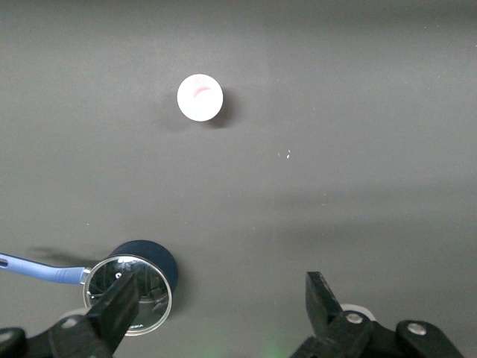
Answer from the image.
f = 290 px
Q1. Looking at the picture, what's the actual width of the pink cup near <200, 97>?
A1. 8 cm

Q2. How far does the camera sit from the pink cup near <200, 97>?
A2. 49 cm

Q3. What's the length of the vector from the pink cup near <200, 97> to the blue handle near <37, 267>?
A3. 45 cm

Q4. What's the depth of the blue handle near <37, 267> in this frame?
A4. 56 cm

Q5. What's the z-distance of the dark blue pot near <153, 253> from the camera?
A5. 60 cm

